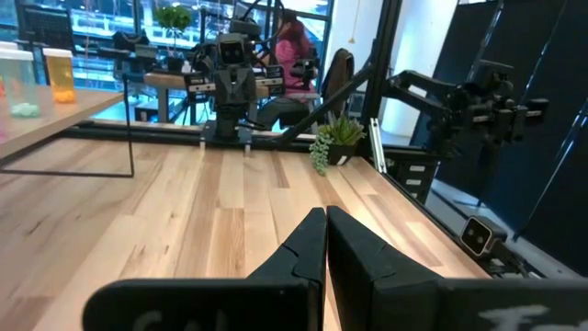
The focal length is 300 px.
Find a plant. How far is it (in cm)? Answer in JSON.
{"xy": [172, 17], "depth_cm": 202.4}
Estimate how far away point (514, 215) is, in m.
2.34
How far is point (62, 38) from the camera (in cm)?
331.5
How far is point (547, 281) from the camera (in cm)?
3.5
